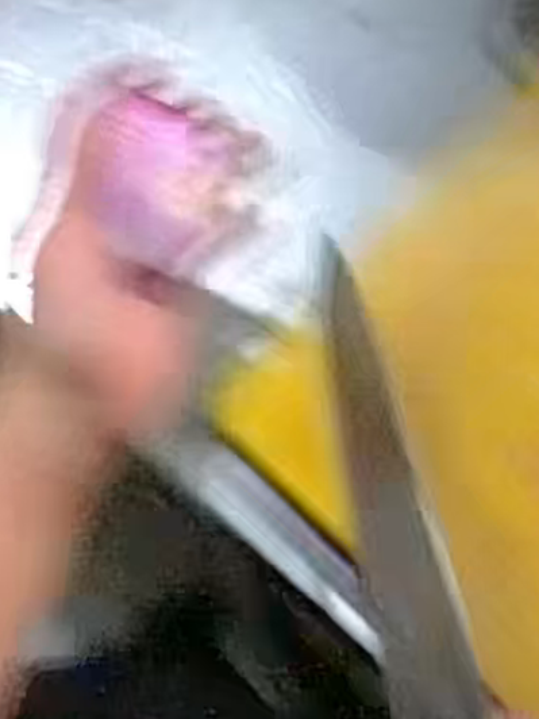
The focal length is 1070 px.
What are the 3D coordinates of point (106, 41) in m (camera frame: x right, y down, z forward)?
(-0.087, -0.166, 0.578)

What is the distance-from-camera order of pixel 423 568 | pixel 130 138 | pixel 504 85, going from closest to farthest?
pixel 130 138, pixel 423 568, pixel 504 85

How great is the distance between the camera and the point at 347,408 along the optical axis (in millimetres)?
497

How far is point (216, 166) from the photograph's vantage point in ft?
1.38

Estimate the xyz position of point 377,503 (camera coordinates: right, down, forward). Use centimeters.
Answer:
(4.8, 6.5, 47.9)

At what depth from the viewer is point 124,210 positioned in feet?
1.24

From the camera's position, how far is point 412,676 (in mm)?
457

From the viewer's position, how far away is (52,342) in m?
0.37

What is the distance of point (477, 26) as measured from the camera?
57.5cm

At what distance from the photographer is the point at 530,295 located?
23.51 inches

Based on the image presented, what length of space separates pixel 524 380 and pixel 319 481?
6.44 inches

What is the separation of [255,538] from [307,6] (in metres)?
0.29

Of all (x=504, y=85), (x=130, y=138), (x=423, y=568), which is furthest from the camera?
(x=504, y=85)

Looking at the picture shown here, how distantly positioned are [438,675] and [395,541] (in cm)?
6.0

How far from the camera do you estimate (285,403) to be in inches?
20.01

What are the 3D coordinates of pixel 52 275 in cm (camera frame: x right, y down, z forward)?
(-7.4, -2.9, 36.7)

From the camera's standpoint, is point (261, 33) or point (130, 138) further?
point (261, 33)

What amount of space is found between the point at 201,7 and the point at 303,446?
0.813ft

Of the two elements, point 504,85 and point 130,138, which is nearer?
point 130,138

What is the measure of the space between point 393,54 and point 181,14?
0.11 meters

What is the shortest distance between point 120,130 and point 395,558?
0.714 ft

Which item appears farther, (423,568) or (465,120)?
(465,120)

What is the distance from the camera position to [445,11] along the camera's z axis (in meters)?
0.58
